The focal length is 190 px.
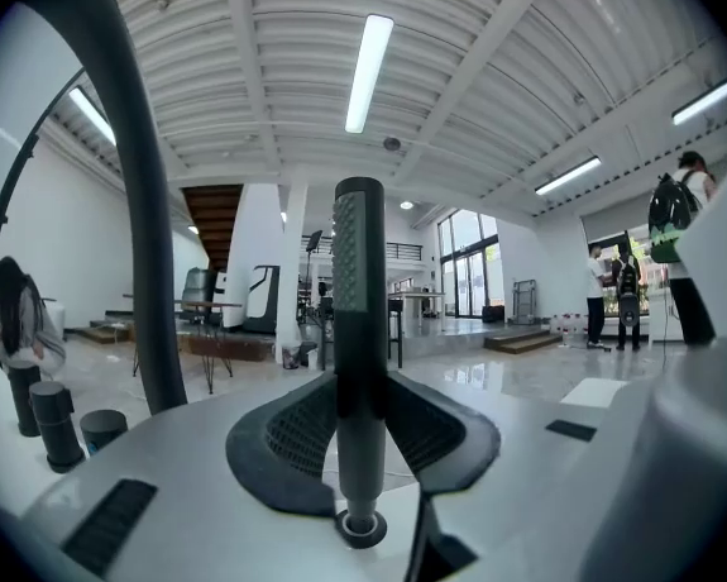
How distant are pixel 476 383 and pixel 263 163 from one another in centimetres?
401.4

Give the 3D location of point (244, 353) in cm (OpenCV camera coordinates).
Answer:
(-155.6, 84.3, 222.6)

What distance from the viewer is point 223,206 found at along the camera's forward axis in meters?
3.018

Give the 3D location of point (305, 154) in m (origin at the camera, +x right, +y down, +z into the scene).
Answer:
(-0.861, -2.009, 2.368)

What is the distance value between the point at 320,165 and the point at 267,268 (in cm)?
184.7

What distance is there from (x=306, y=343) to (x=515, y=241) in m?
5.622

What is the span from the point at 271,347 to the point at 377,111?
3.160m

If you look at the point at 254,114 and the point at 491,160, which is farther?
the point at 491,160

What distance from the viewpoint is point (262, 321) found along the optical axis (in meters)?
2.634

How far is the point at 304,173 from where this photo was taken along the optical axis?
100.71 inches

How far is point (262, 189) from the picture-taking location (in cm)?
305.7

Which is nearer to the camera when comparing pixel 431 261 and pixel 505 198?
pixel 505 198

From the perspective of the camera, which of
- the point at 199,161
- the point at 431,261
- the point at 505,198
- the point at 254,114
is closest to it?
the point at 254,114

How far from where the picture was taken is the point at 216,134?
1.706 metres

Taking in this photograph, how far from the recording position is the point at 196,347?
208.0 cm

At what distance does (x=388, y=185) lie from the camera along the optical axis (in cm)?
283.4

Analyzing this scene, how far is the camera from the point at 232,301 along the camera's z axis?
2443 millimetres
